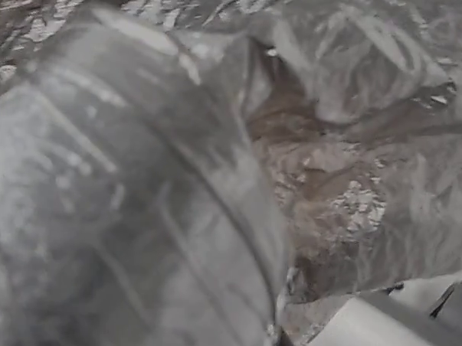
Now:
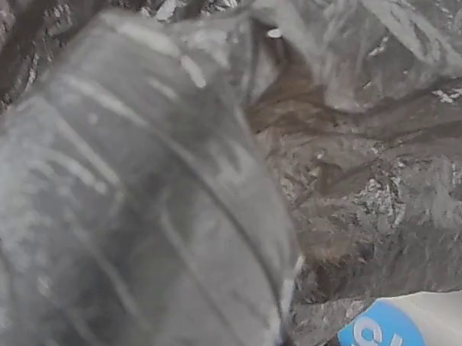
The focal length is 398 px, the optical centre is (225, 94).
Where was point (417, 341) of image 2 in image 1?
out of view
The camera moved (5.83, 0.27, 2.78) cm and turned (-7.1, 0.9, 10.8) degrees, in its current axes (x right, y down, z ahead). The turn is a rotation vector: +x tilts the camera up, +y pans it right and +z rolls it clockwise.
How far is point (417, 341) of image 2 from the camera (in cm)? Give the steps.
Same point in image 1: out of view, so can't triangulate
Depth ≈ 29.0 cm
